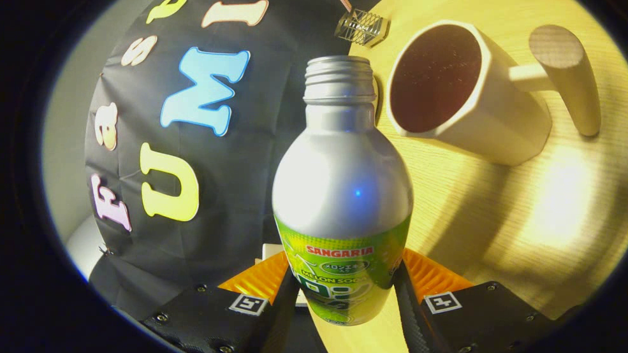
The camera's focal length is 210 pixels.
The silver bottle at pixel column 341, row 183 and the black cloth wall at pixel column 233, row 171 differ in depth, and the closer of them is the silver bottle.
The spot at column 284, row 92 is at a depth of 64 cm.
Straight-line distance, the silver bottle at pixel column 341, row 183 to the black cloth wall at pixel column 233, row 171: 66 cm.
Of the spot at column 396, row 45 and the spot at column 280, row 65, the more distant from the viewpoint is the spot at column 280, row 65.
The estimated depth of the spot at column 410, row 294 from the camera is 8 cm.
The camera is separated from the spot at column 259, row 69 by 61 cm.
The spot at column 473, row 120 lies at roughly 7 cm from the camera.
